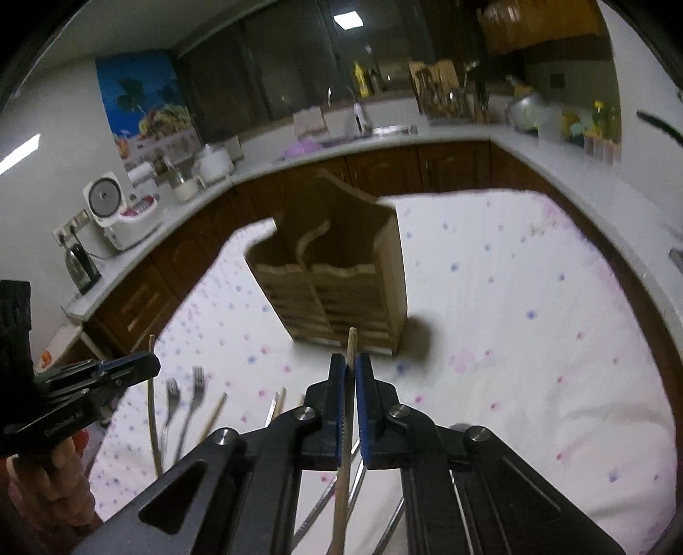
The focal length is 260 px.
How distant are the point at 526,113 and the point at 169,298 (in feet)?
5.905

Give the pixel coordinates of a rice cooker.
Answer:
(118, 213)

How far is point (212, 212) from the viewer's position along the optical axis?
124.4cm

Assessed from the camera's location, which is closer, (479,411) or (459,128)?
(479,411)

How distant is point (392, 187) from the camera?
4.001 ft

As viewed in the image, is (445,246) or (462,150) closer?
(445,246)

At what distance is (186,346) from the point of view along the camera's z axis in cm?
37.7

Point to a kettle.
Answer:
(81, 267)

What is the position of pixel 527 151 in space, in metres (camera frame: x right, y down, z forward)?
(0.595, -0.465, 0.619)

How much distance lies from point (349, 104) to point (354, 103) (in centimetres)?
4.6

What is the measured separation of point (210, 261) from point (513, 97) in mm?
2064

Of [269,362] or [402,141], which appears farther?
[402,141]

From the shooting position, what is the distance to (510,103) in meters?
0.836

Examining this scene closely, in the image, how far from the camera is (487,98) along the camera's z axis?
3.289 feet

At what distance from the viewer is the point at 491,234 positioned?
40.0 centimetres

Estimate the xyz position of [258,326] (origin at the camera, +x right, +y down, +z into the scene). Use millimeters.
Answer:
(-129, 49, 370)

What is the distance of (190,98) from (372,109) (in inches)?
64.90

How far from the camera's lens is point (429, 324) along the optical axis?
11.74 inches

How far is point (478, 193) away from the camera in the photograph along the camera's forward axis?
1.636 feet
